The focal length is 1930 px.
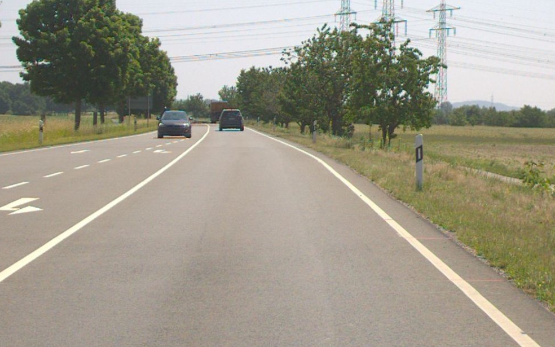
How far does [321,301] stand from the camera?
1499 cm

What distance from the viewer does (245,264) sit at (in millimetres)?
18408

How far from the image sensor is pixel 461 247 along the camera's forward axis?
815 inches

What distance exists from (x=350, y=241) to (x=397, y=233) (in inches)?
60.3

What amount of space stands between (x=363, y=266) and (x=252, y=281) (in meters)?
2.06

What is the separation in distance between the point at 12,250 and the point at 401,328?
25.6 feet

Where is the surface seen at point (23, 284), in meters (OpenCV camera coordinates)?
(-2.14, 0.93, 16.39)

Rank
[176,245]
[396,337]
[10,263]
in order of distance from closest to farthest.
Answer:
[396,337], [10,263], [176,245]

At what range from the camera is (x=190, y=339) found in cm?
1261

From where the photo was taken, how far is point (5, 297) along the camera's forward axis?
15.3 meters

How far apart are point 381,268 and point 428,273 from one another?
2.06 feet

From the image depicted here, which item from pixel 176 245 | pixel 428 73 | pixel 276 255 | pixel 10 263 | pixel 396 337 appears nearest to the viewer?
pixel 396 337

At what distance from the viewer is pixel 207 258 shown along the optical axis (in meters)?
19.2

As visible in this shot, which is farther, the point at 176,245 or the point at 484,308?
the point at 176,245

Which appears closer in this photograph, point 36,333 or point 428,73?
point 36,333

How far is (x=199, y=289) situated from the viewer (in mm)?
15940

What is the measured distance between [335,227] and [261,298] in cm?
929

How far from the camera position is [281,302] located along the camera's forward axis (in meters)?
15.0

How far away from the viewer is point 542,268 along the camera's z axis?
56.0ft

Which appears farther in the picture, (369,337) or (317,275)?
(317,275)

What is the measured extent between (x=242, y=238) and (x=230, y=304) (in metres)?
7.09

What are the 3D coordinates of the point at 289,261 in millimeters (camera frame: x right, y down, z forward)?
(114, 847, 18783)

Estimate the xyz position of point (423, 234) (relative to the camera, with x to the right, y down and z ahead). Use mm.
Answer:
(1734, 714, 22866)
